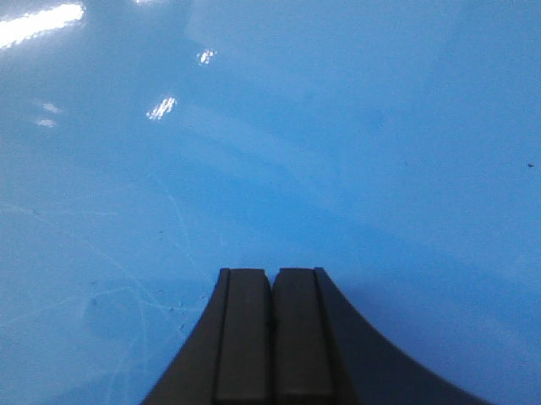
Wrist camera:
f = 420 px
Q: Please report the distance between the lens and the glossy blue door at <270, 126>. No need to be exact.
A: Approximately 149 millimetres.
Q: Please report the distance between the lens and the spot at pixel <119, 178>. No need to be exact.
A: Approximately 141 millimetres.
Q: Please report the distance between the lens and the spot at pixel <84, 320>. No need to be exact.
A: Approximately 128 millimetres.
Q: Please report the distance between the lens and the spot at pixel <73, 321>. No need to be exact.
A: Approximately 128 millimetres.
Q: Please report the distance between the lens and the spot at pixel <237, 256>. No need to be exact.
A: Approximately 135 millimetres.
